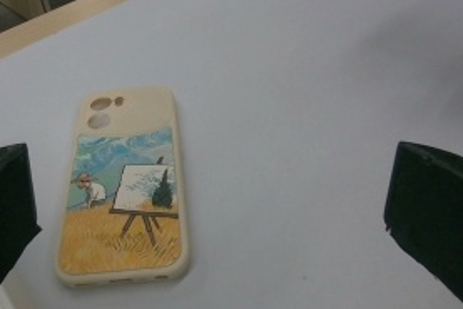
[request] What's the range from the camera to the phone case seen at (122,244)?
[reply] Its depth is about 21.6 cm.
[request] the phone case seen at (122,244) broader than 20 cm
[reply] Nope
